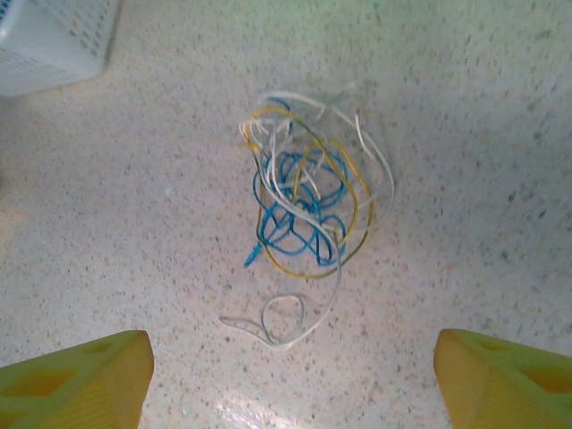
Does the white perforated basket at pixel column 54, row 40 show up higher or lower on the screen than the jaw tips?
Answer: higher
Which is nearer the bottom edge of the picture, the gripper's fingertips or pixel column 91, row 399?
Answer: pixel column 91, row 399
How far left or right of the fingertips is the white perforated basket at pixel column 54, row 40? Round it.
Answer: left: 22 cm
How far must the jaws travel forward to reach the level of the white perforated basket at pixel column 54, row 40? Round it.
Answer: 30 cm
